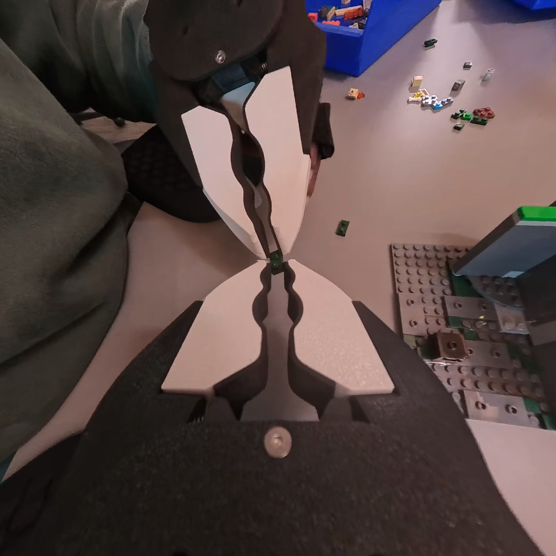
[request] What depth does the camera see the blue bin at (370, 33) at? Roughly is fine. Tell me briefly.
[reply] From where the picture was taken, the blue bin at (370, 33) is about 0.29 m away.
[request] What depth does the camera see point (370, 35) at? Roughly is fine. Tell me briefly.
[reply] From where the picture was taken, point (370, 35) is about 0.29 m away.
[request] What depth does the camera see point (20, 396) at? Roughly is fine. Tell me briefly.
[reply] From where the picture was taken, point (20, 396) is about 0.16 m away.
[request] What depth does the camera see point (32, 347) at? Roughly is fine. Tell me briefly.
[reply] From where the picture was taken, point (32, 347) is about 0.16 m away.
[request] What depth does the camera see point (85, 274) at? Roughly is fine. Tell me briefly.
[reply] From where the picture was taken, point (85, 274) is about 0.18 m away.
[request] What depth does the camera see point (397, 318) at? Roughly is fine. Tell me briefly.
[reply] From where the picture was taken, point (397, 318) is about 0.18 m away.
